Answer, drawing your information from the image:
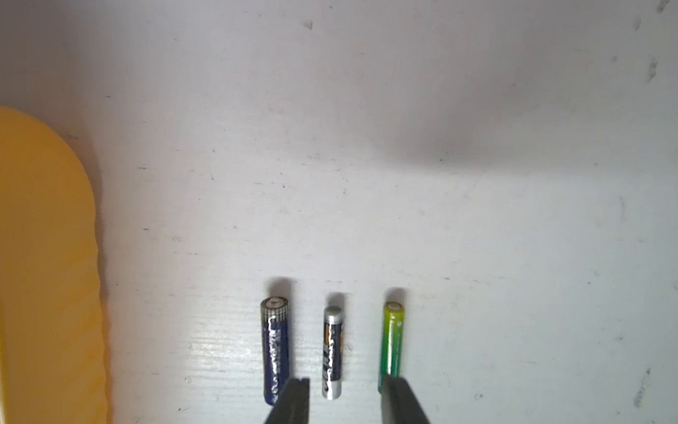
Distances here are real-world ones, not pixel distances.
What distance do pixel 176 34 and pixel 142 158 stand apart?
0.174 ft

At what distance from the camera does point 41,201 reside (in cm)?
12.1

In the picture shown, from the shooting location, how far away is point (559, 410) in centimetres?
18.0

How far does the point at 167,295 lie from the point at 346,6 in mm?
150

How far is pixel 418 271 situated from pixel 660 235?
0.115m

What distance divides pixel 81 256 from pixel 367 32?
15.1 cm

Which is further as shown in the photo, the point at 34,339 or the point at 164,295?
the point at 164,295

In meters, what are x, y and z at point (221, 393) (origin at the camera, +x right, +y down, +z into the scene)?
(-0.060, 0.087, 0.180)

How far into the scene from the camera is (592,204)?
159mm

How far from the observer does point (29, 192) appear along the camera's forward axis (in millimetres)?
115

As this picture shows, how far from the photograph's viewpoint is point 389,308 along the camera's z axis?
163mm

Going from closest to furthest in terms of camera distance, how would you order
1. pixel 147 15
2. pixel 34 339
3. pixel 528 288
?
pixel 34 339, pixel 147 15, pixel 528 288

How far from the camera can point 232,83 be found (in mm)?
150

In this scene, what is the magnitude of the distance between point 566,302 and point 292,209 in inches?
5.48

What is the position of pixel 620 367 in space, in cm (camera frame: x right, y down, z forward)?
(14.2, 7.3, 17.5)

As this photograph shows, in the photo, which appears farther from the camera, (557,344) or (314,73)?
(557,344)

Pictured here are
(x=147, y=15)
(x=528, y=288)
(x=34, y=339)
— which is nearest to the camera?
(x=34, y=339)

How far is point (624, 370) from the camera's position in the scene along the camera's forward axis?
17.5 cm

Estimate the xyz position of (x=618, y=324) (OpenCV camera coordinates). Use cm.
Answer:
(13.8, 5.1, 17.1)

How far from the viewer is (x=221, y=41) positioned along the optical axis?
0.146m

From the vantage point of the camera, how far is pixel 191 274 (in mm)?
167

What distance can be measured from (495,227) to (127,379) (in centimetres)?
19.7
